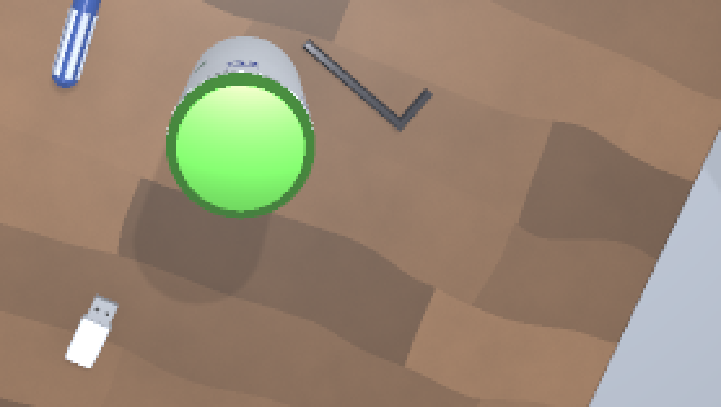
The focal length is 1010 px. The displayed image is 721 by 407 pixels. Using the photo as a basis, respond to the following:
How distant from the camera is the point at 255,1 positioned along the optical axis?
46.9 cm

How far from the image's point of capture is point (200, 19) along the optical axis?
1.538 feet

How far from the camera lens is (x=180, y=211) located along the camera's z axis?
49.2 centimetres

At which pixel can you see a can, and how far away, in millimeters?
(242,130), 350 millimeters

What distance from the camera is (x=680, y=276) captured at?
4.480 ft

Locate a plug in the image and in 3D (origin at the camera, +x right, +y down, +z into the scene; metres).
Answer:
(92, 333), at (-0.133, 0.064, 0.496)

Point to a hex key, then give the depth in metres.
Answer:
(364, 92), 0.481 metres

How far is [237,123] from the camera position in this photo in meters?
0.349

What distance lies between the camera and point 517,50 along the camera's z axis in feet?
1.601
